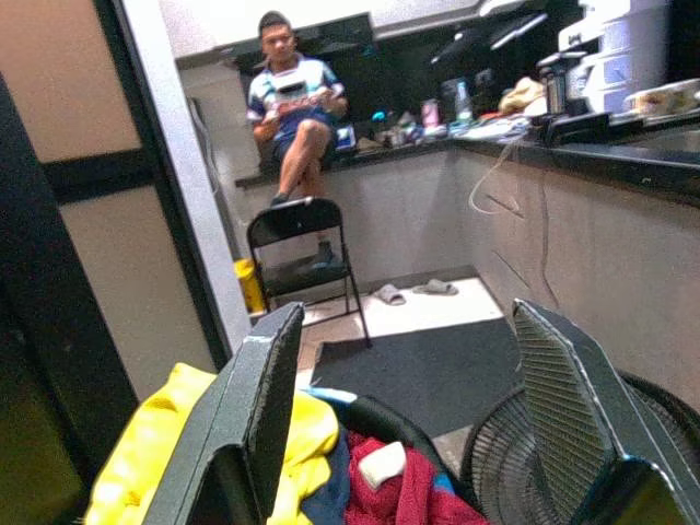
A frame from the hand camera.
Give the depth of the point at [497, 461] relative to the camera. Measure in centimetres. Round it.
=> It's 62 cm away.
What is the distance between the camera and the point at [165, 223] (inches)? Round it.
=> Approximately 42 in.
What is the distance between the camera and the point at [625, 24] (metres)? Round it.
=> Roughly 1.20 m from the viewpoint.
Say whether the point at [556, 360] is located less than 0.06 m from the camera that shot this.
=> No
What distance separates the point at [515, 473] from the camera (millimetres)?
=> Around 610 mm.
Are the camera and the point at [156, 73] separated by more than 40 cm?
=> Yes
